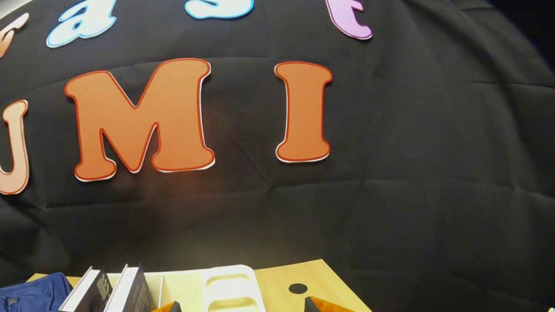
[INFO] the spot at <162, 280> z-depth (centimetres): 37.8
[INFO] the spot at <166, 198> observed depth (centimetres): 55.1
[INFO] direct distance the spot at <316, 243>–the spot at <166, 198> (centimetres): 51.3
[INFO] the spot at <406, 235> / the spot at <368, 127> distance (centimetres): 48.7
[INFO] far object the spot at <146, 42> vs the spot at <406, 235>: spot at <406, 235>
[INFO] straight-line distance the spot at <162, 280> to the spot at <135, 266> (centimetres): 25.3
